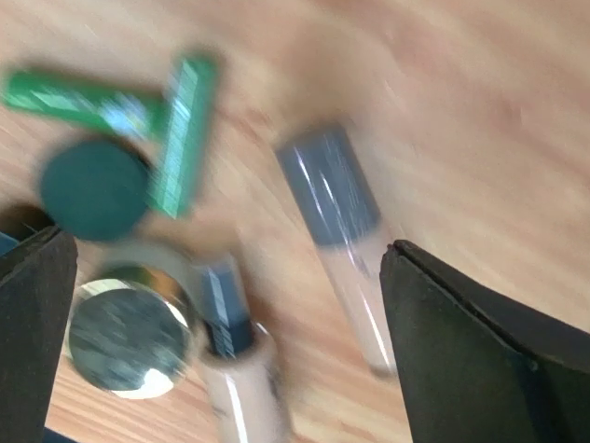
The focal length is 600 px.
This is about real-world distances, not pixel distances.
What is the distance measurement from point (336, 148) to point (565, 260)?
123mm

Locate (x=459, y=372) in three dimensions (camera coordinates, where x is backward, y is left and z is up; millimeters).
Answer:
(-103, -26, -24)

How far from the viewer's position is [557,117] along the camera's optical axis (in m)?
0.26

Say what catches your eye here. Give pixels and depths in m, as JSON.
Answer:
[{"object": "gold jar", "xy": [128, 331], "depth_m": 0.243}, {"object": "bottle", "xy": [243, 369], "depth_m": 0.269}]

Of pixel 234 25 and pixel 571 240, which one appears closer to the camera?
pixel 234 25

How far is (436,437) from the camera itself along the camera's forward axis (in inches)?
4.49

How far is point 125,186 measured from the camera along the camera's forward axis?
25.8 cm

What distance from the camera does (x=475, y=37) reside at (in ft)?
0.81

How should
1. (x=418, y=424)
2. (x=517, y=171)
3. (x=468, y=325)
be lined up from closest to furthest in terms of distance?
(x=468, y=325) → (x=418, y=424) → (x=517, y=171)

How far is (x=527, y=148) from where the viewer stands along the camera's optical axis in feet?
0.87

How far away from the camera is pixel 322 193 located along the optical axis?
0.24m

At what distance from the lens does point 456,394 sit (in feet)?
0.34

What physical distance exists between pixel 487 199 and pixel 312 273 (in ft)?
0.28

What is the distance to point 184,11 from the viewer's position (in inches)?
9.40

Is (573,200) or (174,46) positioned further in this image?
(573,200)

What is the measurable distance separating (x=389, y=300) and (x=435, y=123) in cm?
13.4

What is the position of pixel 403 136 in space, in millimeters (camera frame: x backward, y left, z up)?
(-262, -45, 37)

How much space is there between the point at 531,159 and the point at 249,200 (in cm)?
12.2
